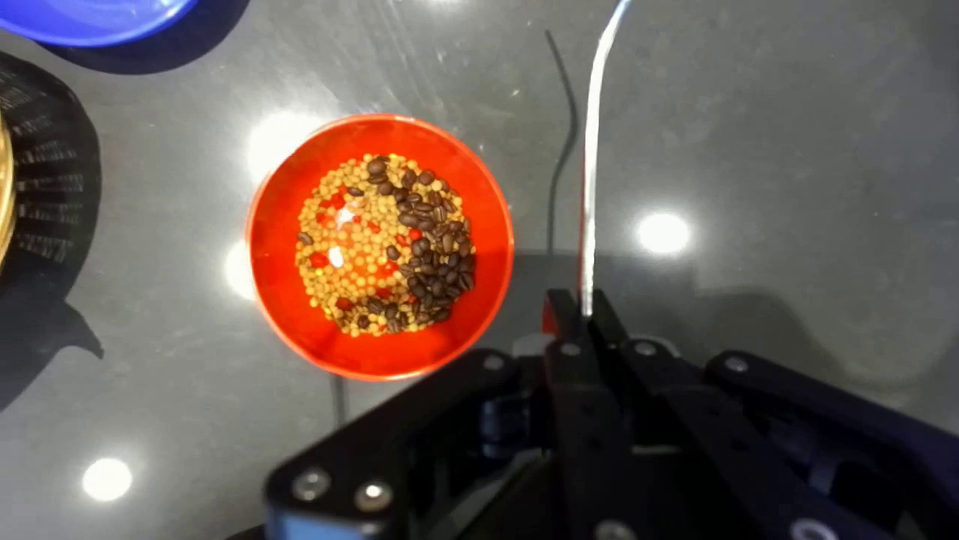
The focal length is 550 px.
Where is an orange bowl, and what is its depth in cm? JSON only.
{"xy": [398, 355], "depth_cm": 31.3}
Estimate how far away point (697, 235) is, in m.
0.362
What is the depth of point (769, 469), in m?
0.082
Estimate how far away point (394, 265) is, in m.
0.327
